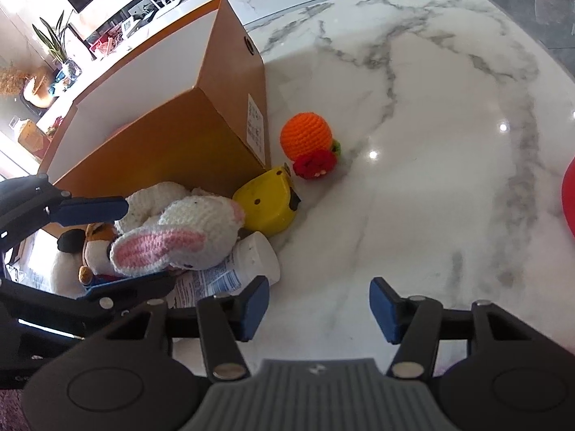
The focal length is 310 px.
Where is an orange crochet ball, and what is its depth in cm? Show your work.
Position in the image: (307, 132)
Endpoints: (280, 142), (329, 126)
Apparent size = √((329 - 280)² + (142 - 126)²) = 52 px
Actual size ≈ 4.0 cm
Depth = focal length · actual size / apparent size = 310 · 4.0 / 52 = 23.8 cm
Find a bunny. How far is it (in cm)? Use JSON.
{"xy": [194, 233], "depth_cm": 17.8}
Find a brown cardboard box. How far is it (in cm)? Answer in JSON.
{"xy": [206, 139], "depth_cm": 21.2}
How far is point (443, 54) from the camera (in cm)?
28.5
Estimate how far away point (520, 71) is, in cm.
24.3
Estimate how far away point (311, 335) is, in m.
0.20
